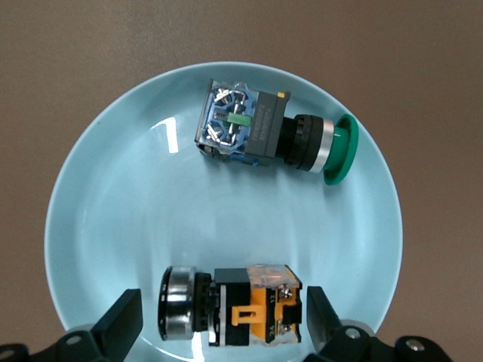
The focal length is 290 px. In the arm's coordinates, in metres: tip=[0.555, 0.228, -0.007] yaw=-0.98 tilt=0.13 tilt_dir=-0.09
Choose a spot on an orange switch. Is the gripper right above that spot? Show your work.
Orange switch: pixel (231, 306)
Spot straight below the gripper: (225, 294)
Offset right in the picture ~ 0.003 m
Offset up in the picture ~ 0.006 m (as if seen from straight overhead; perspective puts the point's pixel below the landing spot)
Picture right, in the arm's axes = (cos(yaw), sin(yaw)) = (cos(-0.98), sin(-0.98)) = (0.557, -0.830)
Picture up, in the arm's axes = (-sin(yaw), cos(yaw)) = (0.830, 0.557)
Move = offset right * picture right + offset up * picture up = 0.003 * (0.557, -0.830) + 0.006 * (0.830, 0.557) = (0.007, 0.001) m
New position = tip + move = (0.555, 0.228) + (0.007, 0.001) = (0.562, 0.229) m
Length of the move = sqrt(0.007**2 + 0.001**2) = 0.007 m
Lined up (within 0.02 m)? 0.007 < 0.02, so yes
